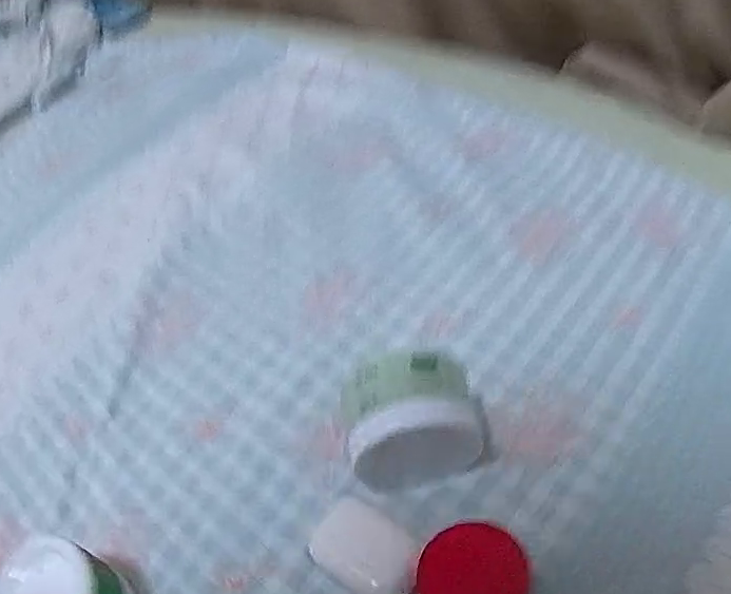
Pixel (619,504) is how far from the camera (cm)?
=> 30.6 cm
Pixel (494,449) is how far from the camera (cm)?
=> 34.3 cm
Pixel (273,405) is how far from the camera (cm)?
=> 38.8 cm
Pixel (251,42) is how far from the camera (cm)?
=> 76.0 cm
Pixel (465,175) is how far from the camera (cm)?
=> 50.7 cm
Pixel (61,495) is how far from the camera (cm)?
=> 37.3 cm
